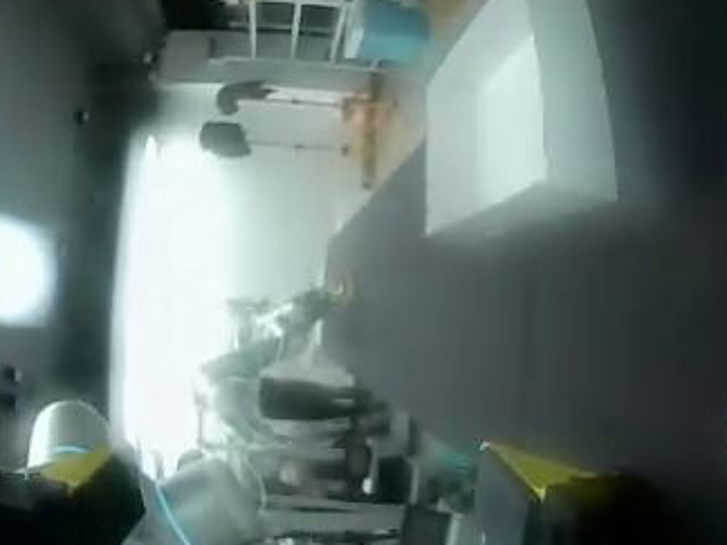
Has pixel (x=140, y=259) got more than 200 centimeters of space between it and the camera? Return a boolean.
true
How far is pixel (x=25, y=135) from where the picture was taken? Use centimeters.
~278.7 centimeters
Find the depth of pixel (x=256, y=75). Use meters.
~4.611 meters
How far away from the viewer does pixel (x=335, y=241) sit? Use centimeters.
~254.1 centimeters
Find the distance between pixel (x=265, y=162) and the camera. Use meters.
~4.592 meters
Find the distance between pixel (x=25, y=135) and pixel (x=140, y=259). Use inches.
~69.2 inches
